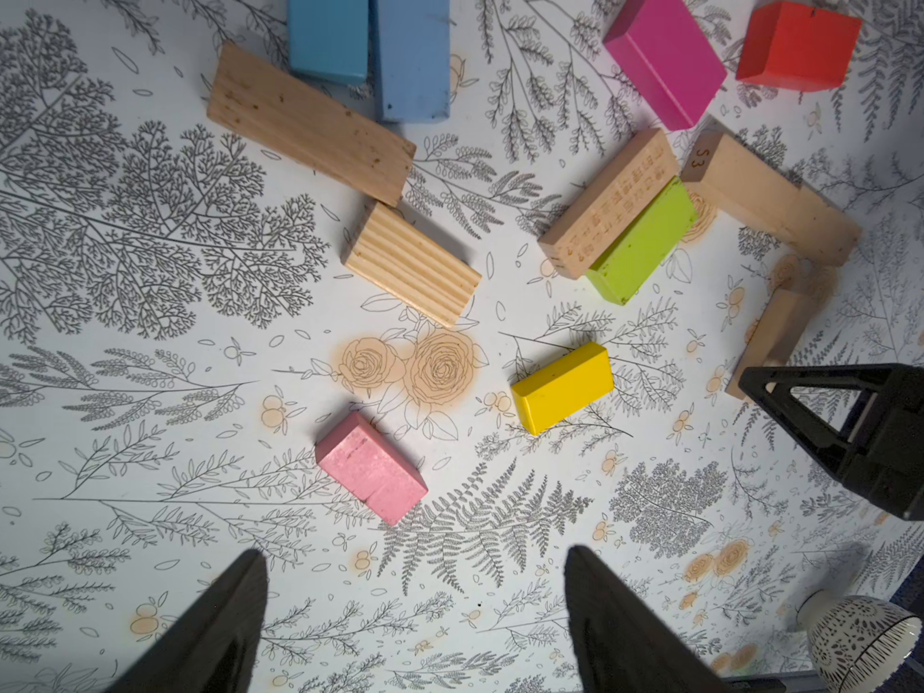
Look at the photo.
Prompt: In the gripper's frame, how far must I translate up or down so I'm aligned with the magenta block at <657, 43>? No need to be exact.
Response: The up/down offset of the magenta block at <657, 43> from the tool axis, in the end effector's frame, is 0.12m up.

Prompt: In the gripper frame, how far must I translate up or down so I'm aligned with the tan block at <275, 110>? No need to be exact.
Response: The TCP, moving up or down in the tool frame to center on the tan block at <275, 110>, needs to go 0.09m up.

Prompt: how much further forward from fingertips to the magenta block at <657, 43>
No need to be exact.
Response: The magenta block at <657, 43> is 0.15m ahead.

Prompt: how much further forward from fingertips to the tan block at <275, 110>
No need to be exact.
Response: The tan block at <275, 110> is 0.10m ahead.

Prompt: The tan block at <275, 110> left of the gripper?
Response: yes

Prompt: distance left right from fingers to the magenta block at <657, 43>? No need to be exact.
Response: For the magenta block at <657, 43>: 0.11m to the right.

